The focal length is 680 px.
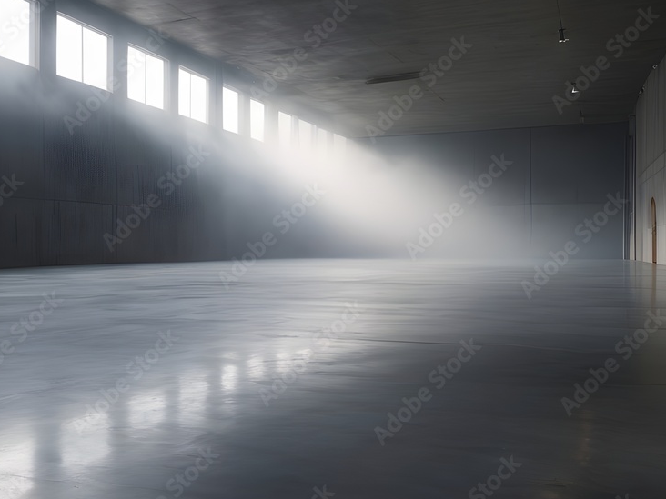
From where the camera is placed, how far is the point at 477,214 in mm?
28530

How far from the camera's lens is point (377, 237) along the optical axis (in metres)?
30.4

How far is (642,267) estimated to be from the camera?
15139 mm

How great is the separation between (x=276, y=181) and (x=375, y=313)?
1973 centimetres

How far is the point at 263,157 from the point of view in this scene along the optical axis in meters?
23.4

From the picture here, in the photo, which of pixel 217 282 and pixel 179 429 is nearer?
pixel 179 429

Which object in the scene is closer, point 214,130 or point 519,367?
point 519,367

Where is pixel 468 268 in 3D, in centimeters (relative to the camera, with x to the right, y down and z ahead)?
(299, 43, 1486)

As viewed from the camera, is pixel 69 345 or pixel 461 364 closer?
pixel 461 364

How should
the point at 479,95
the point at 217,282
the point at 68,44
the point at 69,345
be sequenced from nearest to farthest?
the point at 69,345
the point at 217,282
the point at 68,44
the point at 479,95

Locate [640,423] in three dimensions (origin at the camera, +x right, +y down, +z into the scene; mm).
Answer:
(857, 485, 1844)

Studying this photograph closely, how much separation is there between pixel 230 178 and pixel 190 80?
3384mm

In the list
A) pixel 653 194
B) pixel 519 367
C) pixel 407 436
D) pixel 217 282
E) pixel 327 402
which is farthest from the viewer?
pixel 653 194

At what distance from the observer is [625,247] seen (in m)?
26.4

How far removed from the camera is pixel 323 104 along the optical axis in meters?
24.7

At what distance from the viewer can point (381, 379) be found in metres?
2.50

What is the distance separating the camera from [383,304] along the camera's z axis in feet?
19.3

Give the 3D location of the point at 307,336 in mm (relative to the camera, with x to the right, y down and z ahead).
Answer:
(-141, 480, 3698)

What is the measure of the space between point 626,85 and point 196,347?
69.3 feet

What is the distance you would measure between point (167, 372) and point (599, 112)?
25347 mm

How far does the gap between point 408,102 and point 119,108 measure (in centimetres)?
1089

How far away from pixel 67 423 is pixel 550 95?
23.1 metres

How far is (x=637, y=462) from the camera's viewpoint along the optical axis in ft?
4.95
